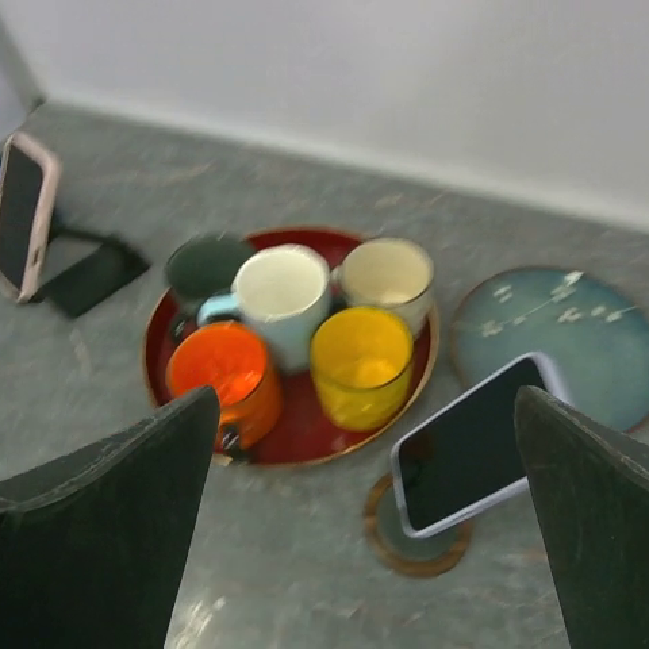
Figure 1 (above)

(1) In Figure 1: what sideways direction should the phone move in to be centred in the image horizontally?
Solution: Left.
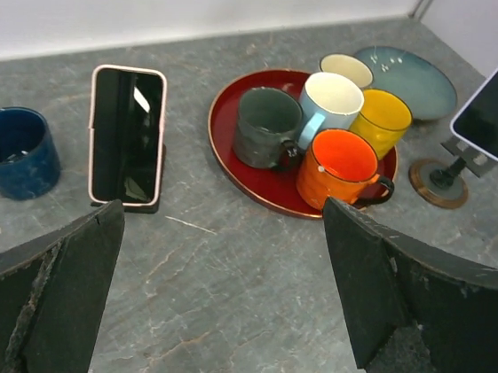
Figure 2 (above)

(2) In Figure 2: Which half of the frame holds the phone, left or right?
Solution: Left.
